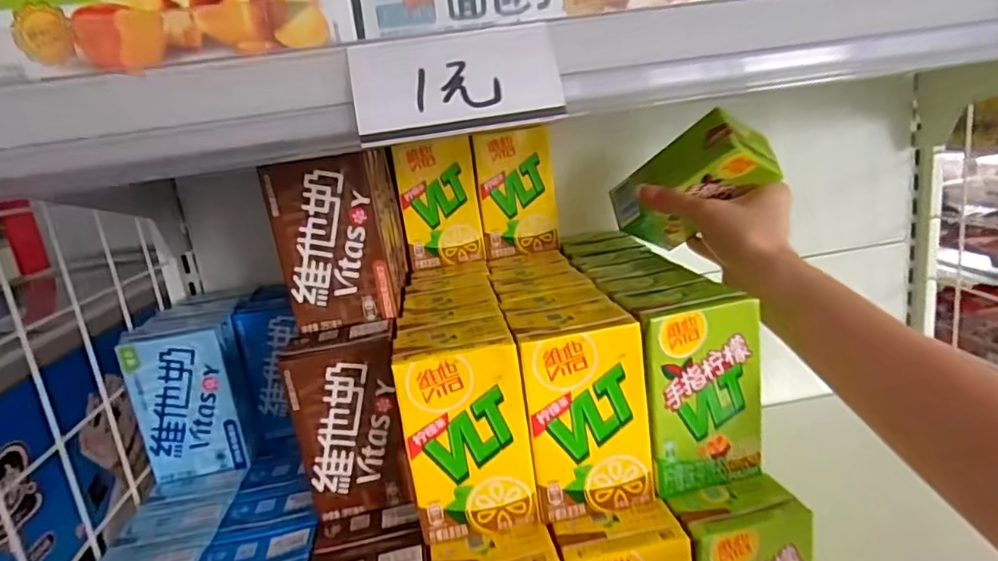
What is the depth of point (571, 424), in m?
0.303
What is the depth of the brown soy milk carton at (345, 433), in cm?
35.3
